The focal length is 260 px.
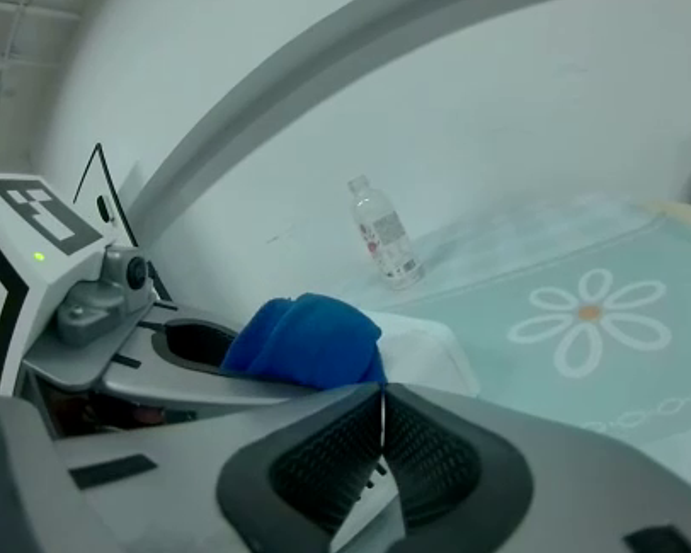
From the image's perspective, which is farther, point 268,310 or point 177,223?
point 177,223

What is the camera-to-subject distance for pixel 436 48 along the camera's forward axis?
0.57 meters

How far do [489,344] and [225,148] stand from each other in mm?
1100

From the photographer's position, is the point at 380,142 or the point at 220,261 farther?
the point at 220,261

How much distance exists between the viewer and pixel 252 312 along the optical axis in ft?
4.04

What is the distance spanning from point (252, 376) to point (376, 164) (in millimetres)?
793

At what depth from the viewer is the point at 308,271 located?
1.03 meters

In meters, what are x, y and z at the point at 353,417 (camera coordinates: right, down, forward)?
(0.002, 0.051, 0.088)

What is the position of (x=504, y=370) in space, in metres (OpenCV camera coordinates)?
(0.139, 0.087, 0.198)

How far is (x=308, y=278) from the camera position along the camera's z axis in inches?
41.21

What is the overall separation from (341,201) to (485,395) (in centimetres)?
78.8

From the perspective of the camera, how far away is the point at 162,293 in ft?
3.03

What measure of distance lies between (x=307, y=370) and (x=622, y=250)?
365mm

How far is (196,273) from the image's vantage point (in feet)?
4.13

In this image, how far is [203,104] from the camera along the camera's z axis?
72.6 centimetres

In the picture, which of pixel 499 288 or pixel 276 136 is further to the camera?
pixel 276 136

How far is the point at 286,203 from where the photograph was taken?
37.13 inches

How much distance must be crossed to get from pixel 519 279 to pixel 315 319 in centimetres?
30.2

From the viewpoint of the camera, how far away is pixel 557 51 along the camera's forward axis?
44.4 centimetres

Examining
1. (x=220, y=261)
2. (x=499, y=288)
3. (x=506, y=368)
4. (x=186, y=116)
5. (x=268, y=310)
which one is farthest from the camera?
(x=220, y=261)

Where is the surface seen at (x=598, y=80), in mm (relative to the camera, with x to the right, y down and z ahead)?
(764, -603, 425)

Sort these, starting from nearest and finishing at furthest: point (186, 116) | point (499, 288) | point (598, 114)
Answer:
point (499, 288)
point (598, 114)
point (186, 116)

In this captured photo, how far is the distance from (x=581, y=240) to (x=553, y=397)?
271 mm
